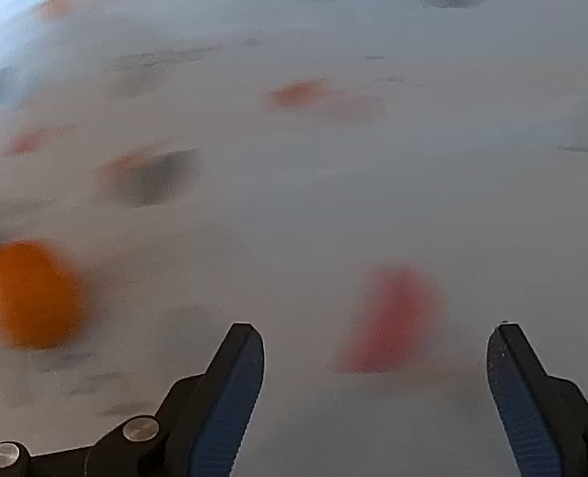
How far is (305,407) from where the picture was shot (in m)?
0.133

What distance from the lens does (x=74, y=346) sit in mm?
166

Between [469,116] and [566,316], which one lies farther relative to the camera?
[469,116]

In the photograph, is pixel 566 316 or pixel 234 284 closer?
pixel 566 316

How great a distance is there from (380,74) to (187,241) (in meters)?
0.107

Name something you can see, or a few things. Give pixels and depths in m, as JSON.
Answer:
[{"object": "tablecloth", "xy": [466, 141], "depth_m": 0.167}]

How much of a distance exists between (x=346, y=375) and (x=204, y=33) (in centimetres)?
20.5

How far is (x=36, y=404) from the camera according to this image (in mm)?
157

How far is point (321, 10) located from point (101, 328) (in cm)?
17.2

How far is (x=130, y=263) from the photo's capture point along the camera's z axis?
0.180 metres

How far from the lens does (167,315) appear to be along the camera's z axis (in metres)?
0.163

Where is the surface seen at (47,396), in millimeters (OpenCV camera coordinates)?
(-91, 58, 158)

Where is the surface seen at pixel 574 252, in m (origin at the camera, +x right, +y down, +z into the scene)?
(0.085, 0.006, 0.134)

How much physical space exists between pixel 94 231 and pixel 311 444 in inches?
4.92

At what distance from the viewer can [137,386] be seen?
0.151 m

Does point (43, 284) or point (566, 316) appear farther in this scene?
point (43, 284)

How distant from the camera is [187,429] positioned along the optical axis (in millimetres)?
80

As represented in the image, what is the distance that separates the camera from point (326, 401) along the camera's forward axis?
132mm
